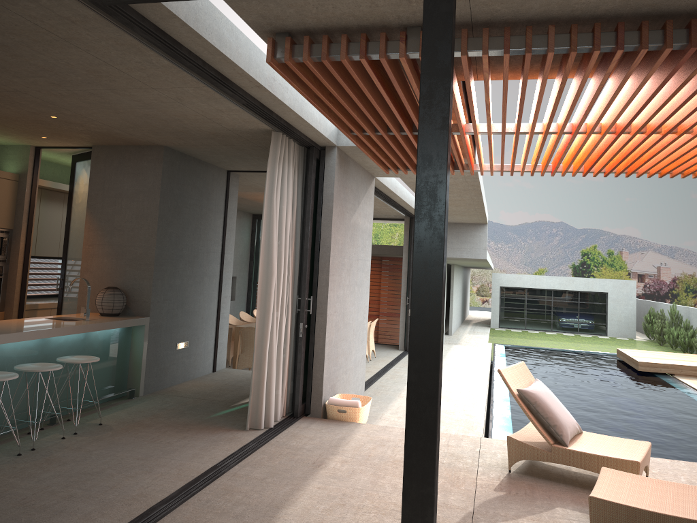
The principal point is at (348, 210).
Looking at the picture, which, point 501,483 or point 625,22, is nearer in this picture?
point 625,22

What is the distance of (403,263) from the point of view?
14.7m

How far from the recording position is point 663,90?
388 cm

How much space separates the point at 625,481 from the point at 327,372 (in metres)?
3.32

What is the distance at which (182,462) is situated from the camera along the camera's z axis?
4761mm

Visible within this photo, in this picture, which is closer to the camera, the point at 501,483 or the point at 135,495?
the point at 135,495

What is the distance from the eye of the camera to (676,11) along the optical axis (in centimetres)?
300

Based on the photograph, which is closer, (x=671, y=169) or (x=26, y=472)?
(x=26, y=472)

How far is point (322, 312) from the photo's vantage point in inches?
259

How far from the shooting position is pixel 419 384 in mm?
2320

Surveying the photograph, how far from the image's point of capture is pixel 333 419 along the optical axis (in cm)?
644

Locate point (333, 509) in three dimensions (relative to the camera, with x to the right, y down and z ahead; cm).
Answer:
(-10, 200, 405)

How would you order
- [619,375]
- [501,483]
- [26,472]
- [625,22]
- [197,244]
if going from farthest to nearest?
[619,375] > [197,244] > [501,483] > [26,472] > [625,22]

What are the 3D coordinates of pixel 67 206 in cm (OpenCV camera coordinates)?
(-383, -6, 821)

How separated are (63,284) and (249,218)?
8.47 metres

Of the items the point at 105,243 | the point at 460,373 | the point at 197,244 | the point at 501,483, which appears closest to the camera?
the point at 501,483

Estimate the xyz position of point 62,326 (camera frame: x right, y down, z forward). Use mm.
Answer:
(-2715, 1098, 5720)

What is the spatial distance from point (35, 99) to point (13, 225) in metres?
2.92

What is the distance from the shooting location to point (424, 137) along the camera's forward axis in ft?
7.93

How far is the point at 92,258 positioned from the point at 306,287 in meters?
2.81

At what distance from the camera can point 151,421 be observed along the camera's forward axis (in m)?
5.91

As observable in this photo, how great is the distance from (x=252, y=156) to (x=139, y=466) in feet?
13.5

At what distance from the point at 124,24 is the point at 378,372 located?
354 inches
